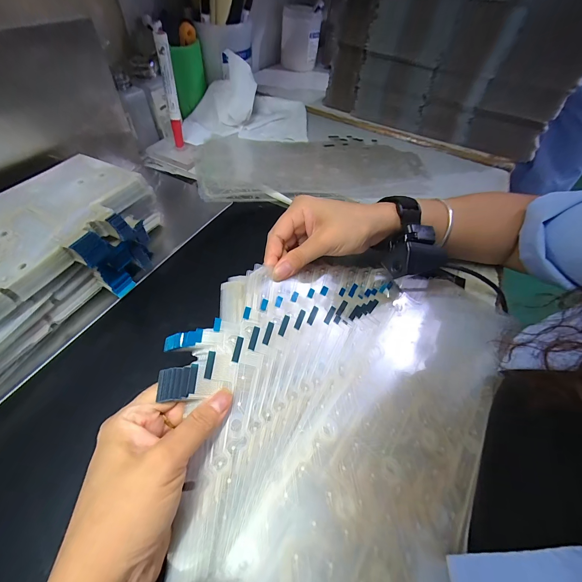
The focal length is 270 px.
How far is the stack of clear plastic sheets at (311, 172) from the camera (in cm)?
46.8
